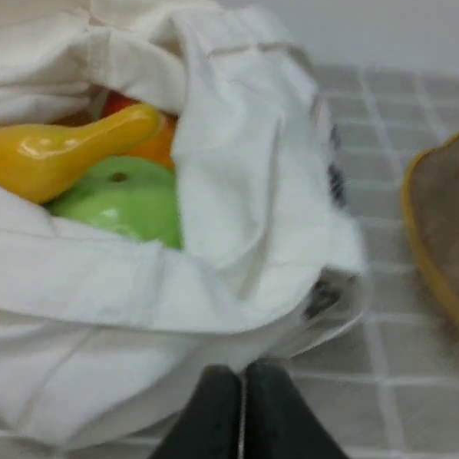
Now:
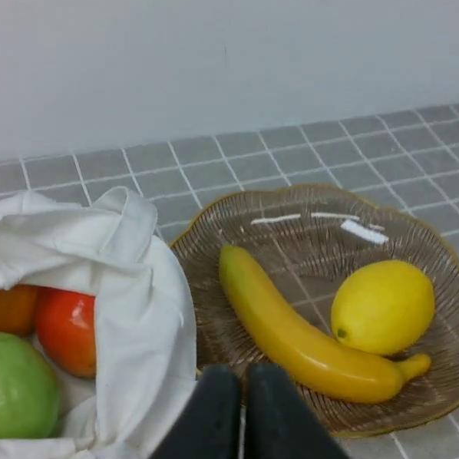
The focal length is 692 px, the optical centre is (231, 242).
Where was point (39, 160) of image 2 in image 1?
hidden
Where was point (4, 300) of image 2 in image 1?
hidden
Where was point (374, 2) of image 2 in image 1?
out of view
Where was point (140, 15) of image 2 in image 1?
out of view
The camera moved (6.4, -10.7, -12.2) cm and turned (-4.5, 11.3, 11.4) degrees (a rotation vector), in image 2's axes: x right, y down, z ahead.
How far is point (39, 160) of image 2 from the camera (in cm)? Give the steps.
In image 1: hidden, so can't triangulate
Depth by eye ≈ 65.3 cm
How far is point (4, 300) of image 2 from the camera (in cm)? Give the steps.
In image 1: hidden, so can't triangulate
Depth by eye ≈ 43.9 cm
